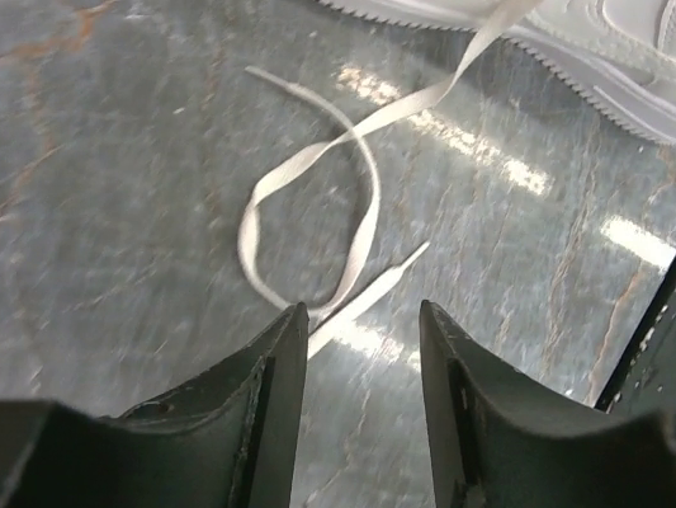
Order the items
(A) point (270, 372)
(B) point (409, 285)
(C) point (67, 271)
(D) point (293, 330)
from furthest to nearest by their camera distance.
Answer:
1. (B) point (409, 285)
2. (C) point (67, 271)
3. (D) point (293, 330)
4. (A) point (270, 372)

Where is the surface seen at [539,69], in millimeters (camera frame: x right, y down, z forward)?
(94, -86, 225)

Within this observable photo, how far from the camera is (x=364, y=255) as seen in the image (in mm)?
226

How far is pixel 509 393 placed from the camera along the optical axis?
0.272ft

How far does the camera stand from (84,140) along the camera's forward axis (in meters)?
0.20

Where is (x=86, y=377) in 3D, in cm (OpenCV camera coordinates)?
(-10.6, 5.2, 21.6)

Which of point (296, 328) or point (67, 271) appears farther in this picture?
point (67, 271)

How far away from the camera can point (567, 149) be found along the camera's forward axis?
234mm

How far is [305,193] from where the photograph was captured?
21.8 centimetres

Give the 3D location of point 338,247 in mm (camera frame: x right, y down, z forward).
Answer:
(0, -3, 224)

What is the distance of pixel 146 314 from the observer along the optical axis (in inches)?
8.48

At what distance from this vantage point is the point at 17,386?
212mm

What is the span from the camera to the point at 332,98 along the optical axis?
213 millimetres

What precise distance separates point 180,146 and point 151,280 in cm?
5.7

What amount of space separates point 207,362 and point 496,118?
171 mm

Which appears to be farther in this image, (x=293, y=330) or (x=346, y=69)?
(x=346, y=69)

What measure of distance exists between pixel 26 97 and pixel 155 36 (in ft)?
0.18

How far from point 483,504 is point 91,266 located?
18.8 cm

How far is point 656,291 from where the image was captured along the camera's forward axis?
0.26 m

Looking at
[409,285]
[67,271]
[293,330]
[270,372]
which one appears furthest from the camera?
[409,285]

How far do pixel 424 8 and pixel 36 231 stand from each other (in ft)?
0.57

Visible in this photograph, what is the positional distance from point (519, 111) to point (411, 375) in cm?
13.5

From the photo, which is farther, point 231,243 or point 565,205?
point 565,205
